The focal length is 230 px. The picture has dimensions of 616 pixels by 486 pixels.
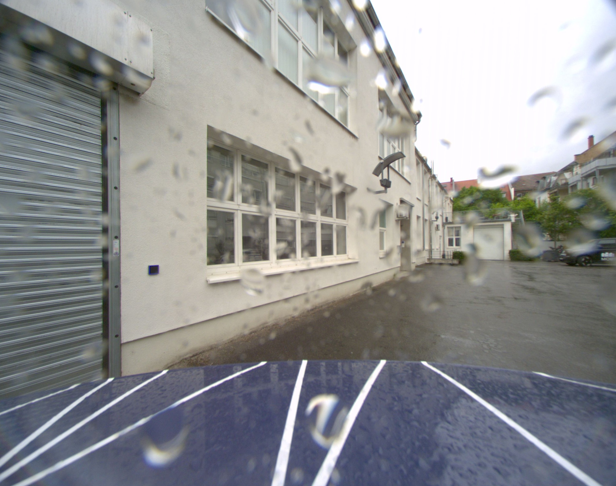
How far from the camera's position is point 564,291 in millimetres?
8023

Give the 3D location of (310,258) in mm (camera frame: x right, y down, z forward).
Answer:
(80, 609, 9117)

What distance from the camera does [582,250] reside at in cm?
1592

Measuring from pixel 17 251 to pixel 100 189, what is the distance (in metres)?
0.77

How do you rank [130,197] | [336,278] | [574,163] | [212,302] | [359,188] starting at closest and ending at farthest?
1. [130,197]
2. [212,302]
3. [336,278]
4. [359,188]
5. [574,163]

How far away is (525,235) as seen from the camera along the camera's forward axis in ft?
97.1

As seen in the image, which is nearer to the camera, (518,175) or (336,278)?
(336,278)

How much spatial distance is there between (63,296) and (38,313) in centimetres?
19

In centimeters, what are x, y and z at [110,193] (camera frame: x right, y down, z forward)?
(-197, -49, 229)

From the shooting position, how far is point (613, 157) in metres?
28.2

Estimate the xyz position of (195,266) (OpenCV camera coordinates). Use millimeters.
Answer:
(-1461, 305, 2992)

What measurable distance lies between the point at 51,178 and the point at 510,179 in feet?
263

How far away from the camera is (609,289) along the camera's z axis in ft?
27.3

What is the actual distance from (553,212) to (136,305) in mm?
36591

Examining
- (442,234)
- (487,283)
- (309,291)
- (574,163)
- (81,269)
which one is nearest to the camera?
(81,269)

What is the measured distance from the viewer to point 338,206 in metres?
7.29

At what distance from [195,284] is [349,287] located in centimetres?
454

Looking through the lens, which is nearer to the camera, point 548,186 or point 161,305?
point 161,305

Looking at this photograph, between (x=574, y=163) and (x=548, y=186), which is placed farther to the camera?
(x=548, y=186)

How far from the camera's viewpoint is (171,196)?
271cm

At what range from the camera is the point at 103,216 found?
221cm

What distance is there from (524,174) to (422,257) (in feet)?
213

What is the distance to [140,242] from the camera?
2505 millimetres
